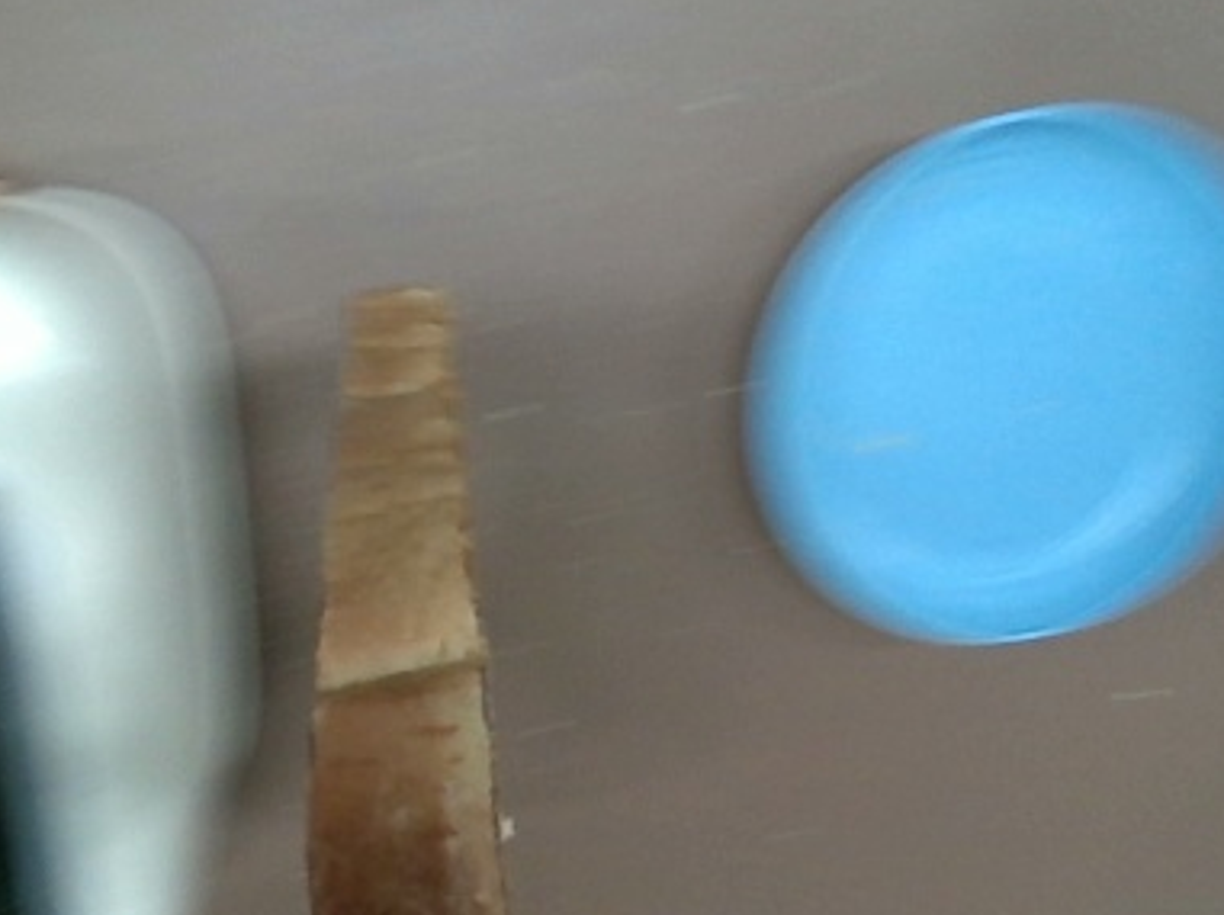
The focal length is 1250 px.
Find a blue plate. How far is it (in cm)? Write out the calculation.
Location: (1032, 348)
Edges: (1029, 110), (1029, 637)
Size in the image = 637 − 110 = 527 px
Actual size ≈ 19.8 cm
Distance = focal length × actual size / size in the image = 1250 × 19.8 / 527 = 47.0 cm
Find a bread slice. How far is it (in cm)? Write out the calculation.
Location: (406, 829)
Edges: (315, 707), (484, 692)
Size in the image = √((484 − 315)² + (707 − 692)²) = 170 px
Actual size ≈ 1.8 cm
Distance = focal length × actual size / size in the image = 1250 × 1.8 / 170 = 13.2 cm
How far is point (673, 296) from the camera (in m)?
0.453
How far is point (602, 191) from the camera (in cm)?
43.9
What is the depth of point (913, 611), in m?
0.482
